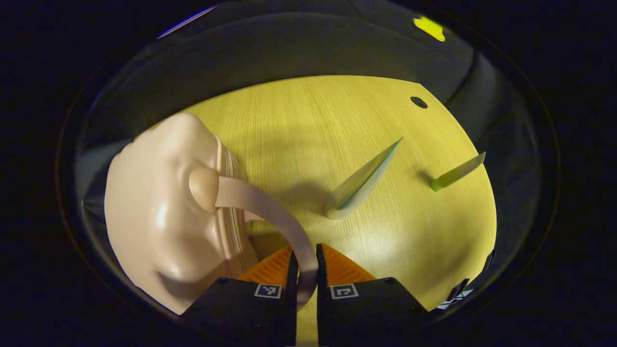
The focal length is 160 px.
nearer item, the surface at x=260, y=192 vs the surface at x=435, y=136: the surface at x=260, y=192
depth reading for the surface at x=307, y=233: 187 millimetres
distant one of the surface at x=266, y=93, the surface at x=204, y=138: the surface at x=266, y=93
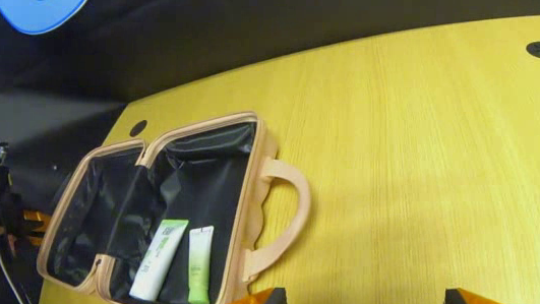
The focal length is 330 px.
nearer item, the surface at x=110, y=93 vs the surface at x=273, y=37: the surface at x=273, y=37
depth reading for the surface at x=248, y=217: 403 millimetres
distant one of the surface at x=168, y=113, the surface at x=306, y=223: the surface at x=168, y=113
